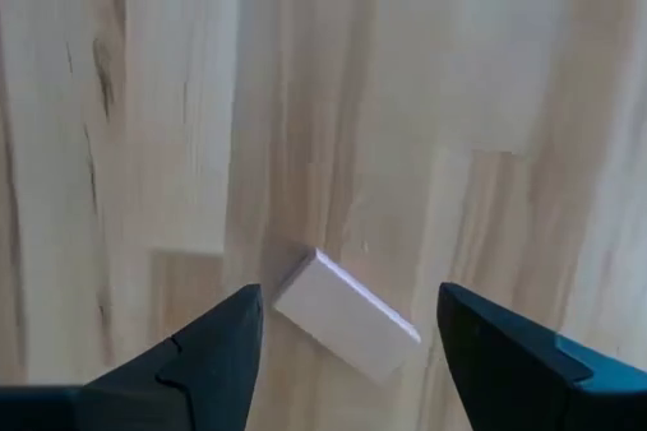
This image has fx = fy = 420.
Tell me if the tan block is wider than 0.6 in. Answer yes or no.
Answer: Yes
